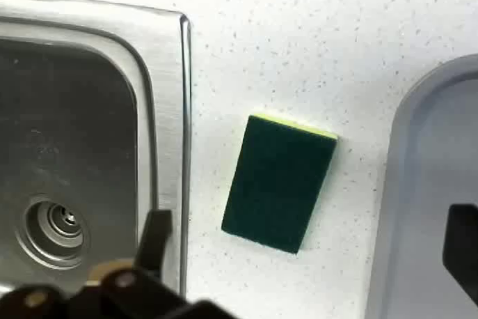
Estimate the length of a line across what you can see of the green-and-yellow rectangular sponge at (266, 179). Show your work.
True span ≈ 6.9 cm
Endpoints: (235, 170), (318, 195)
Span in the image = √((318 − 235)² + (195 − 170)²) = 87 px
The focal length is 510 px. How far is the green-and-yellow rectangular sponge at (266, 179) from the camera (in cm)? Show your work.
Depth = focal length × true span ÷ span in the image = 510 × 6.9 ÷ 87 = 40.4 cm
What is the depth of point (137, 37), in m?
0.404
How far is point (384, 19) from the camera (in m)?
0.358
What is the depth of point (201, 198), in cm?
45.5
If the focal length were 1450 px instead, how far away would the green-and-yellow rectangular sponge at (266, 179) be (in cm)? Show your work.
Depth = focal length × true span ÷ span in the image = 1450 × 6.9 ÷ 87 = 115.0 cm
